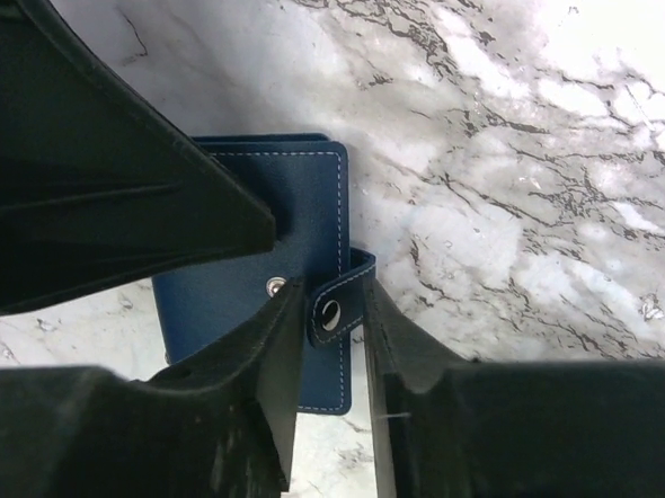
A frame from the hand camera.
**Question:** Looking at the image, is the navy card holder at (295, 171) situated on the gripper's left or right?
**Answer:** left

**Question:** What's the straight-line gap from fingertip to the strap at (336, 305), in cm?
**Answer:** 0.6

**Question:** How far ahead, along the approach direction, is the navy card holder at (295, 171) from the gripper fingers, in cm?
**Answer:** 2.7

